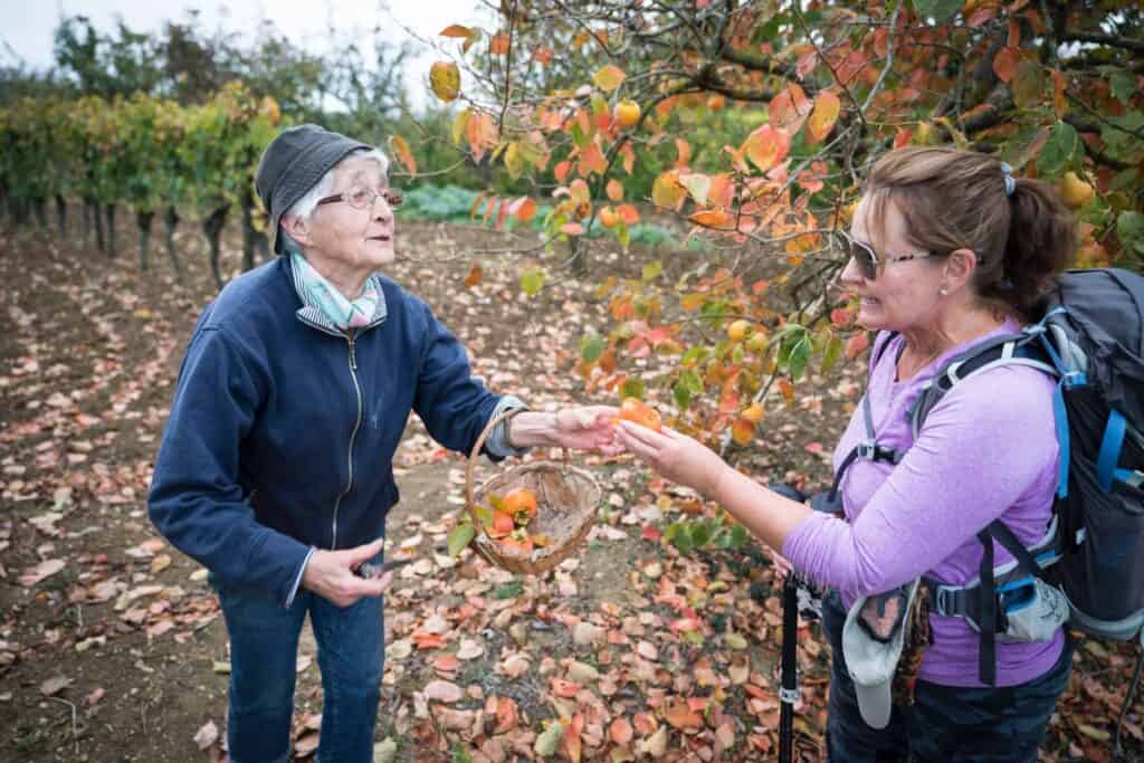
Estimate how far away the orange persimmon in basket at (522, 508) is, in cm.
241.8
